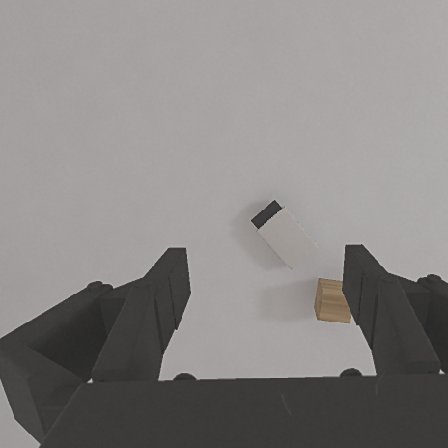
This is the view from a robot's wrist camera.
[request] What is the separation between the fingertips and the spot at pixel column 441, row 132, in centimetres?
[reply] 19.3 cm
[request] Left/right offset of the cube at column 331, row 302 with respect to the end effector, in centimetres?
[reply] 5.0 cm to the right
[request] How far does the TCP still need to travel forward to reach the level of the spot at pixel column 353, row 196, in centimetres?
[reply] 12.3 cm
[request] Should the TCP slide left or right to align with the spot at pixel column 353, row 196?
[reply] right
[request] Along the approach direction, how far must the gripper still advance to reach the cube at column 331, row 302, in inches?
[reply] 3.3 in
